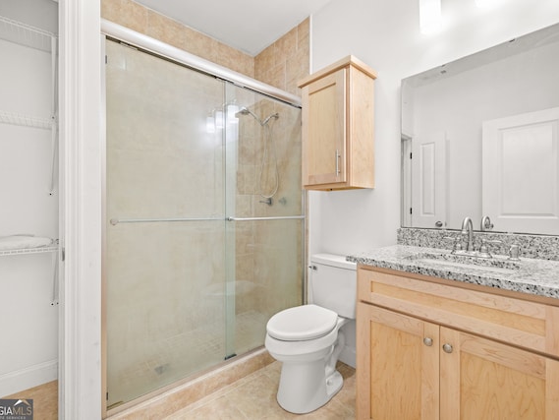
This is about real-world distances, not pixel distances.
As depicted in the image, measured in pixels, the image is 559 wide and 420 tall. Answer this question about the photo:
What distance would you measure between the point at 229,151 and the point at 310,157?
53cm

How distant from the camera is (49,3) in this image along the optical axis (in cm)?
162

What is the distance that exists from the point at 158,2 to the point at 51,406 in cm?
265

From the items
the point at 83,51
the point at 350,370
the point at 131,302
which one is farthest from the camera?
the point at 350,370

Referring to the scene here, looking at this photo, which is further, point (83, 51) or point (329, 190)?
point (329, 190)

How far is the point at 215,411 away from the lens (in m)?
1.53

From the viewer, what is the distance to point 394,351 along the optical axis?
1141mm

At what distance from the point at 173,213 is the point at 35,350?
1041 millimetres

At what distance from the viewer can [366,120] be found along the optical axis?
5.68 feet

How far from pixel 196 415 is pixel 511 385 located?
144cm

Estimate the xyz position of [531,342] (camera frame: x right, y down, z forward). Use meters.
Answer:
(0.76, 0.40, 0.82)

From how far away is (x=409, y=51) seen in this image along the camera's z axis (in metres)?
1.64

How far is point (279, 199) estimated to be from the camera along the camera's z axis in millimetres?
2127

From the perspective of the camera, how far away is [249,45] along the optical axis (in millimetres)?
2586

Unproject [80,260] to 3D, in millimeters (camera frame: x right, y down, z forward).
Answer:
(-873, 219, 1238)

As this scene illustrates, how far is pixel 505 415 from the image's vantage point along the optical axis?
34.3 inches

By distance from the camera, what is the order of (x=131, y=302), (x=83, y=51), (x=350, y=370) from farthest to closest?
(x=350, y=370)
(x=131, y=302)
(x=83, y=51)

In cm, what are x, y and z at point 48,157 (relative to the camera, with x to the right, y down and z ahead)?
(-130, -29, 159)

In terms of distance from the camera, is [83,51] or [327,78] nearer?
[83,51]

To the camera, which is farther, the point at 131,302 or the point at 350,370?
the point at 350,370

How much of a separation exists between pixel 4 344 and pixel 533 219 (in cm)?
265

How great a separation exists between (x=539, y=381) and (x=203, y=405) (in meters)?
1.54

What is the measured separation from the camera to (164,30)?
2178 millimetres
